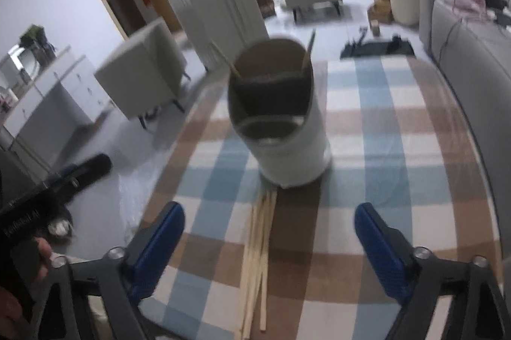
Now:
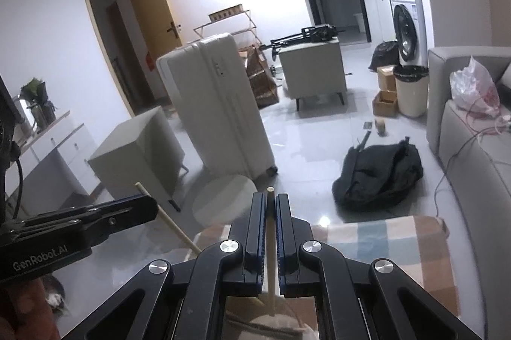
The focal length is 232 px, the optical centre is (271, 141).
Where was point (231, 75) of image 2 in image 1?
out of view
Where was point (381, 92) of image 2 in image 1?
[375, 4]
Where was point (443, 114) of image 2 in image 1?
[432, 12]
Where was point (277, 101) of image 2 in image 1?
[274, 14]
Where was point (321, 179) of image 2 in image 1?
hidden
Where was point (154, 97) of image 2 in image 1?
hidden
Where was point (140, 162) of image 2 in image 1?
[146, 62]
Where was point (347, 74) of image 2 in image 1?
out of view
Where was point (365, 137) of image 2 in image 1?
[361, 37]
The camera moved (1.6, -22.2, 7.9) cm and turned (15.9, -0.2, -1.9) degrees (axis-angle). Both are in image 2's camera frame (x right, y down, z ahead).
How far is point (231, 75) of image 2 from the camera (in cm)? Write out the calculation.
Match in image 1: out of view, so can't triangulate
Depth ≈ 88.8 cm
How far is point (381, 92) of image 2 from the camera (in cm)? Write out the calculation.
Match in image 1: (375, 4)
Lens distortion: too large to triangulate
Depth ≈ 147.9 cm
